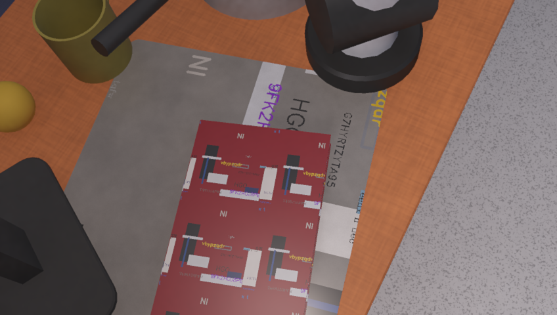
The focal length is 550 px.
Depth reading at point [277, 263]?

It's about 551 mm away.

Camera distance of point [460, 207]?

About 1253 mm.

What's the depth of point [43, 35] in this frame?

Depth: 611 mm.

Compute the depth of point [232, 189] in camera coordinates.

I'd estimate 587 mm.

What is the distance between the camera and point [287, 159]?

Estimated at 595 mm.

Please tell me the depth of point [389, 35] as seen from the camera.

The depth is 600 mm.

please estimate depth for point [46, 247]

Roughly 596 mm.

